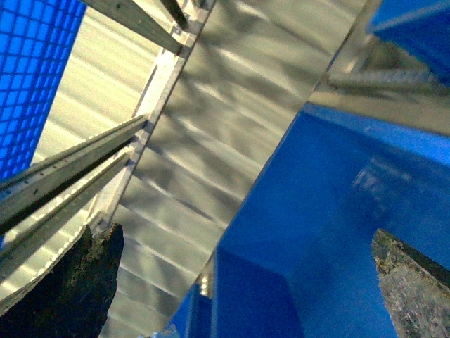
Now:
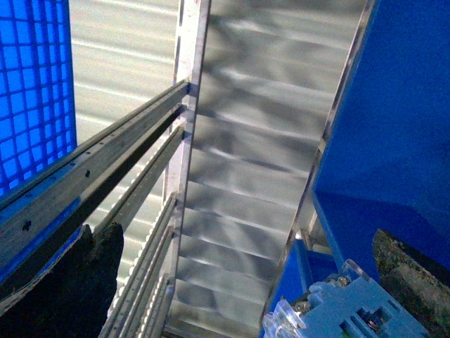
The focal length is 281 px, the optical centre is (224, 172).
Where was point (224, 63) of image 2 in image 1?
[182, 112]
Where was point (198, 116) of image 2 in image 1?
[146, 149]
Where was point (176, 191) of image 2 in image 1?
[103, 210]
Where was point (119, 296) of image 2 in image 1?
hidden
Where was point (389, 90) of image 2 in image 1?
[285, 190]
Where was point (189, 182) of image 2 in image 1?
[119, 206]
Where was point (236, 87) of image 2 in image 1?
[187, 135]
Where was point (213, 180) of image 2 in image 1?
[142, 209]
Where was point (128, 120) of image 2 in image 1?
[82, 148]
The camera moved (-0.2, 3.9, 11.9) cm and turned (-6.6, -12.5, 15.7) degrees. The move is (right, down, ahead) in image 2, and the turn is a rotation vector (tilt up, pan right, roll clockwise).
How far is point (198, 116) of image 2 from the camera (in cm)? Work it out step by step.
Same point in image 1: (146, 149)
Lens distortion: small
Without the rotation = (146, 149) rotated by (6.6, 12.5, -15.7) degrees = (200, 131)
Shift in y = 131 − 116 = 15 px
Pixels from centre = 131 − 172 = -41 px
Depth = (focal length × move down − pixels from centre × move ahead) ÷ shift = (281 × 3.9 − (-41) × 11.9) ÷ 15 = (1095.9 − (-487.9)) ÷ 15 = 1583.8 ÷ 15 = 105.6 cm
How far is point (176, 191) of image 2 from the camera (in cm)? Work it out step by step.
Same point in image 1: (103, 210)
Lens distortion: small
Without the rotation = (103, 210) rotated by (6.6, 12.5, -15.7) degrees = (180, 197)
Shift in y = 197 − 191 = 6 px, too small to triangulate
Depth by eye ≈ 118.9 cm
